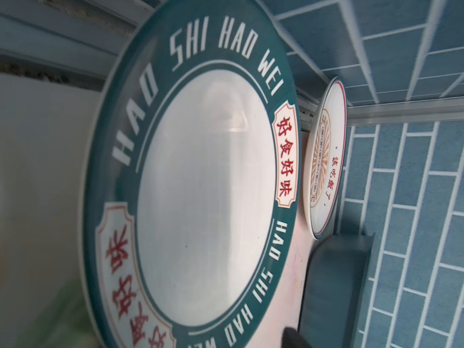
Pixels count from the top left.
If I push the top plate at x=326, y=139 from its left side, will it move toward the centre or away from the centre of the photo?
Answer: away from the centre
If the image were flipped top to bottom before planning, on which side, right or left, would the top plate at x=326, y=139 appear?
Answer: right
